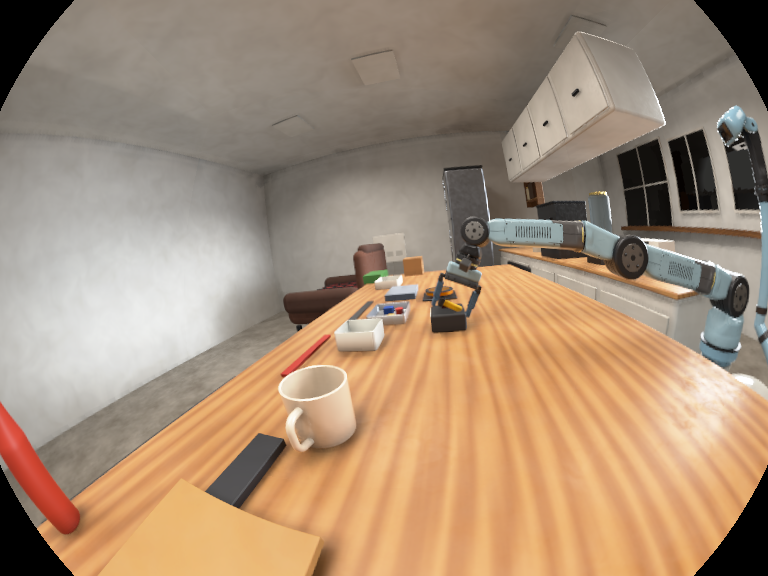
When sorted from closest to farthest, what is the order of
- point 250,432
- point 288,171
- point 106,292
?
1. point 250,432
2. point 106,292
3. point 288,171

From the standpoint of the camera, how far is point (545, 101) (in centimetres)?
158.2

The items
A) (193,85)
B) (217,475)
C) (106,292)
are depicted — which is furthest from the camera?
(106,292)

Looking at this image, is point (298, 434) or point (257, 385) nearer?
point (298, 434)

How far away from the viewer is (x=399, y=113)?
331.7cm

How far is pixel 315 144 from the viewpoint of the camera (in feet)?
13.383

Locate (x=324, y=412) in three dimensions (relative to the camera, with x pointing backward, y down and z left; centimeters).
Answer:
(-29.0, 15.7, 7.5)

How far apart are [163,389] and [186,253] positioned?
2088mm

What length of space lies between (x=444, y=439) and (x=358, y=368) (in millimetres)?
287

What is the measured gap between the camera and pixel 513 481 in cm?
19.8

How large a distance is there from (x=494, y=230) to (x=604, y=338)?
1.311ft

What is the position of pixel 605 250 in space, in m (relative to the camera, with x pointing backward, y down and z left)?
(-0.464, -0.094, -0.555)

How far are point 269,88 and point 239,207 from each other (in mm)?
2848

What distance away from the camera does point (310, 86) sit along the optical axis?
2.271 meters

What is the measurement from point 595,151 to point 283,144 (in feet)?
14.916

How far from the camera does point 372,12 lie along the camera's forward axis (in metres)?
1.228

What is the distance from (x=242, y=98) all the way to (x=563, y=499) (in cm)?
366.5

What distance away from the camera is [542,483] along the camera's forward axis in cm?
18.1

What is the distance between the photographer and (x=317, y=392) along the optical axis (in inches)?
14.98

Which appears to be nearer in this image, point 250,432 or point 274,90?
point 250,432

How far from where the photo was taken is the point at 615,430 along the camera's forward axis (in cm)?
20.2

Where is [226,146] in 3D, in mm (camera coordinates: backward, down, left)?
(-3174, -2323, 2585)
